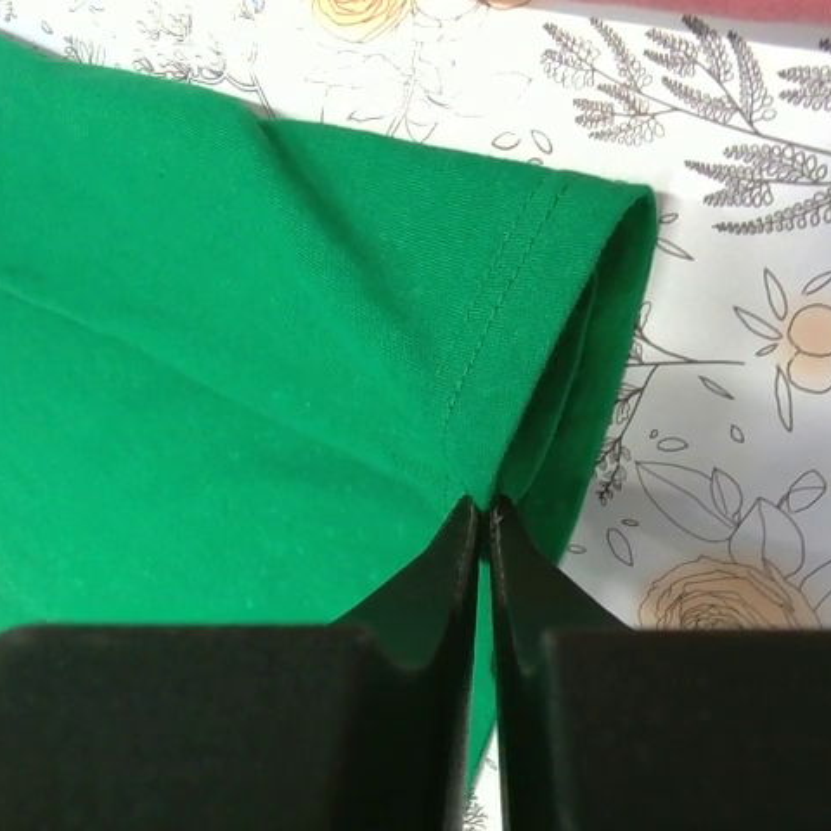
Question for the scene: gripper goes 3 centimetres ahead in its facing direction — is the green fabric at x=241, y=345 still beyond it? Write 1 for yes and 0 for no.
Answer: 1
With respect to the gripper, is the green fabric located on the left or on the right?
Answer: left
